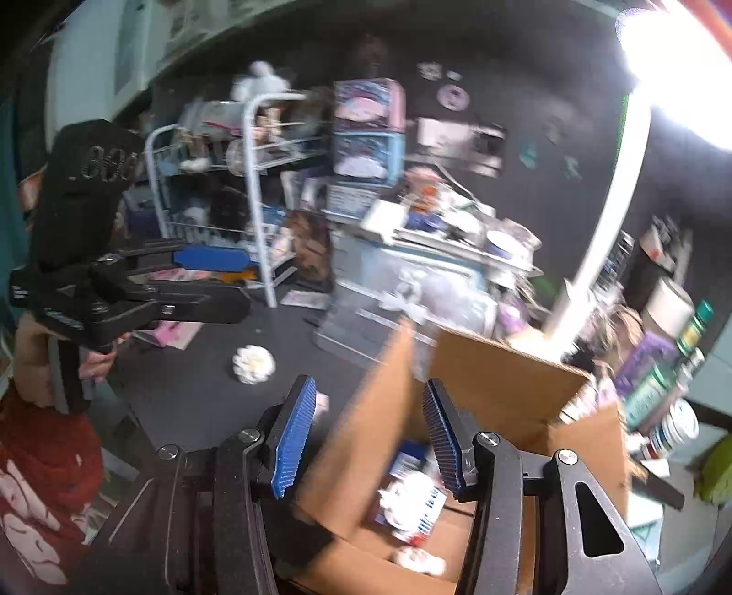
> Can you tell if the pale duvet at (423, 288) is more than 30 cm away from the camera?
The camera can't see the pale duvet from here.
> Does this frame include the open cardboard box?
yes
